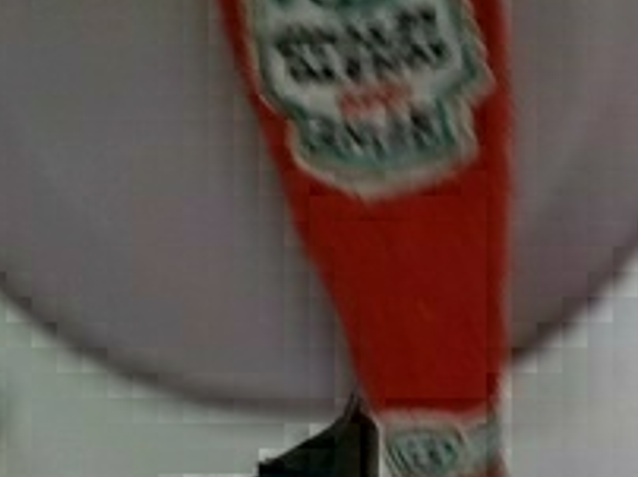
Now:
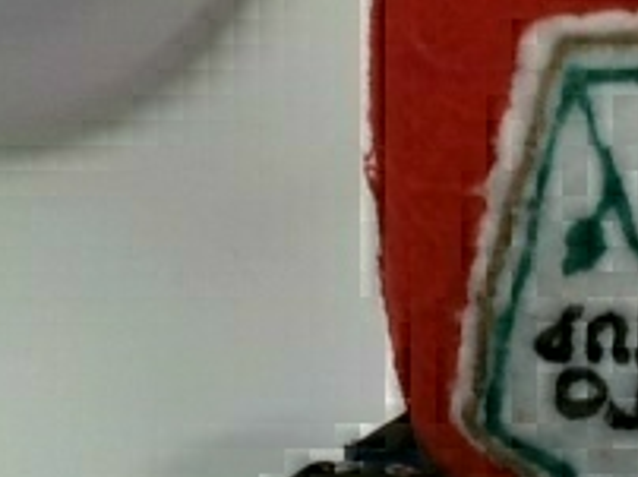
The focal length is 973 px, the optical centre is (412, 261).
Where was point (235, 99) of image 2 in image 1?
out of view
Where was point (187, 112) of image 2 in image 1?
out of view
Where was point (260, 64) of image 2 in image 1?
out of view
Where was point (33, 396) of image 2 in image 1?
out of view
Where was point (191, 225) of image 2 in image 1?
out of view
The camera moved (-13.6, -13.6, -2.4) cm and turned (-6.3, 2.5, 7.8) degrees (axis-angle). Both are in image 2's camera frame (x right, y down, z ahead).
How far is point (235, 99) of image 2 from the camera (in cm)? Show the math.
Match in image 1: out of view, so can't triangulate
Depth: about 32.6 cm
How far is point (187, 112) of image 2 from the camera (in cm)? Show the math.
Match in image 1: out of view, so can't triangulate
Depth: about 32.6 cm
